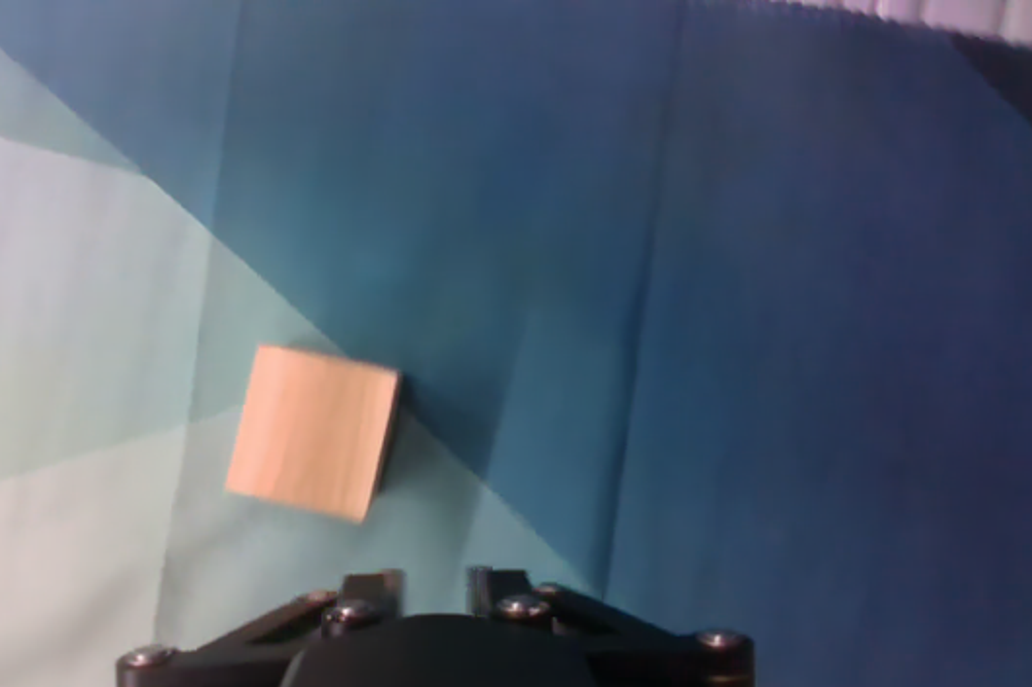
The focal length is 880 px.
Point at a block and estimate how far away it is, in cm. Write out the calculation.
Location: (318, 407)
Endpoints: (297, 506), (330, 356)
Apparent span = √((330 - 297)² + (506 - 356)²) = 154 px
Physical span ≈ 6.1 cm
Distance from the camera = focal length × physical span / apparent span = 880 × 6.1 / 154 = 34.9 cm
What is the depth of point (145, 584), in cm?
40.5
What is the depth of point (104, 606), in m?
0.405
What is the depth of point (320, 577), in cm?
40.6
